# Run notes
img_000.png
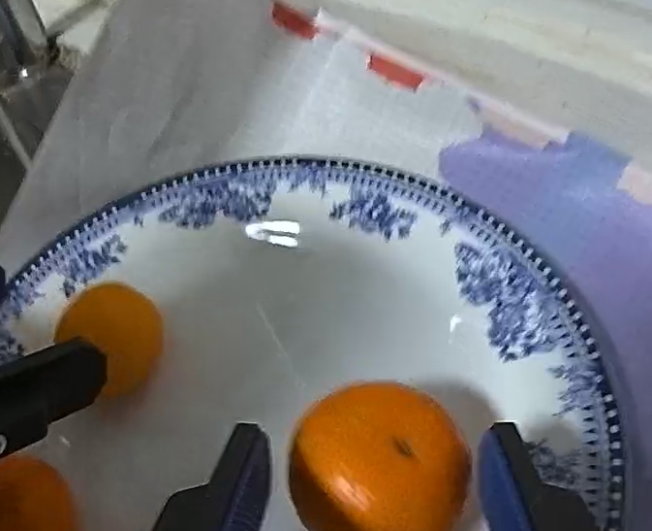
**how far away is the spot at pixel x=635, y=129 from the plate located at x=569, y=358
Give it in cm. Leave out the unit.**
8.8

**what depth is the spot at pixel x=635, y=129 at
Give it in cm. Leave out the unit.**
17.8

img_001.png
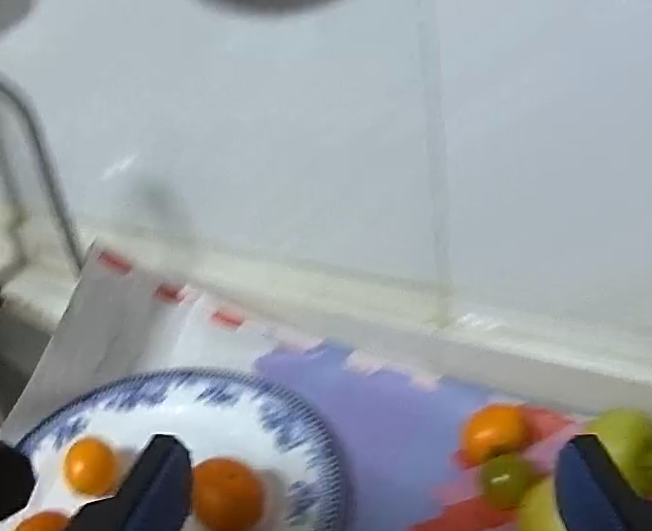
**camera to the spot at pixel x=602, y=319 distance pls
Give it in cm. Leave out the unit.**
29.5

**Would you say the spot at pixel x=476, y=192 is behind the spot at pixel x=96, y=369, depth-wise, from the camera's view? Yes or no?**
No

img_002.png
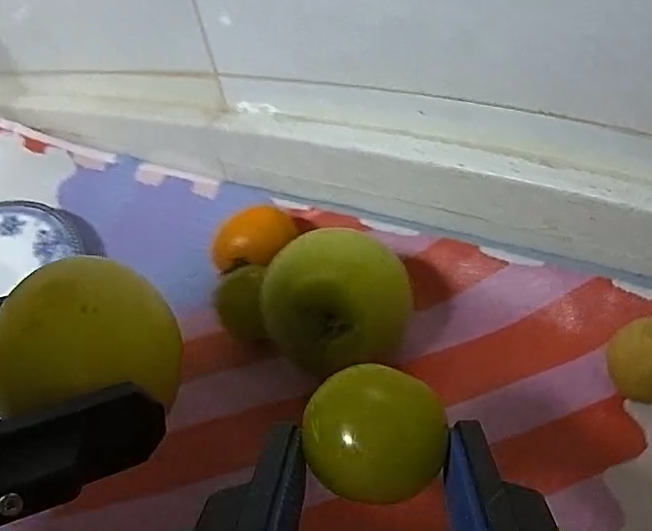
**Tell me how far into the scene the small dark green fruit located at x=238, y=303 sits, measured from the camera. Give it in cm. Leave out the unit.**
21.7

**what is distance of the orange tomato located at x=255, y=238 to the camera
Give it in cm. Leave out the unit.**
23.4

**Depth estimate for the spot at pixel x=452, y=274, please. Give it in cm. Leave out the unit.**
22.4

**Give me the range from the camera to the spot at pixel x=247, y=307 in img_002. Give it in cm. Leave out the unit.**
21.5

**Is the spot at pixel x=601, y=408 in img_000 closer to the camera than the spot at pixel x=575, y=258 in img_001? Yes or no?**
Yes

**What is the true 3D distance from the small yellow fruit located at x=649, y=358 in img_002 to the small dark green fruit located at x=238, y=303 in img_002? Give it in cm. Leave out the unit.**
14.2

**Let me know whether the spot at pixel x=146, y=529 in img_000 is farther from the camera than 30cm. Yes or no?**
No

